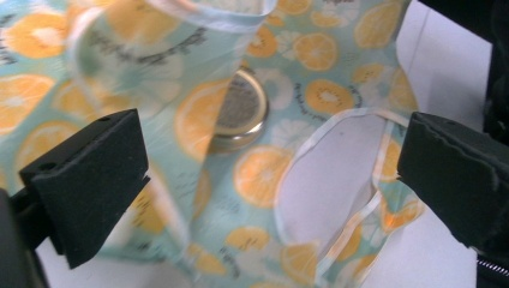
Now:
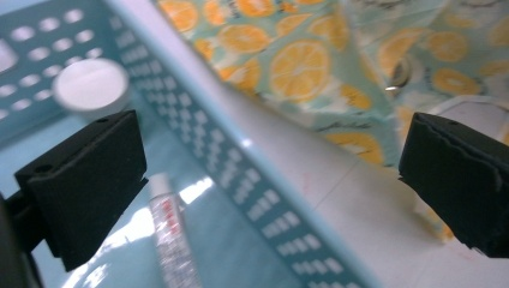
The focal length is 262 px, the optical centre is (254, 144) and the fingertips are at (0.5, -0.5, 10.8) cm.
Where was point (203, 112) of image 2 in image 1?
out of view
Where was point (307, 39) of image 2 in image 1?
[55, 120]
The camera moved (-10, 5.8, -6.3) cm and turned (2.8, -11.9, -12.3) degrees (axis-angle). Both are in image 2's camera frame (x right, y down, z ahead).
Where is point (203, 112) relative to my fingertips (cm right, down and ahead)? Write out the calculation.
In image 1: out of view, so can't triangulate
Estimated depth ~ 14.4 cm
Right of the camera = (x - centre x) * depth / focal length = (203 - 254) * 14.4 / 262 = -2.8 cm
Down from the camera = (y - centre y) * depth / focal length = (112 - 144) * 14.4 / 262 = -1.8 cm
From the fingertips = (right, down, depth) - fingertips = (-2.8, -1.8, 14.4) - (0.5, -0.5, 10.8) = (-3.3, -1.3, 3.6) cm
Between the fingers? no
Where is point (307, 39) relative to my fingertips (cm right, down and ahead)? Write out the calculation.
In image 1: (55, 120)
Lens distortion: small
Corrected for the turn = (55, 120) rotated by (-2.8, 11.9, 12.3) degrees = (137, 104)
Parallax in x = 137 - 307 = -170 px
Pixels from centre = 137 - 254 = -117 px
Depth = (focal length * move right - pixels from centre * move ahead) / parallax = (262 * (-10) - (-117) * (-6.3)) / (-170) = (-2620 - 737.1) / (-170) = -3357.1 / (-170) = 19.7 cm
Right of the camera = (x - centre x) * depth / focal length = (307 - 254) * 19.7 / 262 = 4.0 cm
Down from the camera = (y - centre y) * depth / focal length = (39 - 144) * 19.7 / 262 = -7.9 cm
From the fingertips = (right, down, depth) - fingertips = (4.0, -7.9, 19.7) - (0.5, -0.5, 10.8) = (3.5, -7.4, 8.9) cm
Between the fingers? no
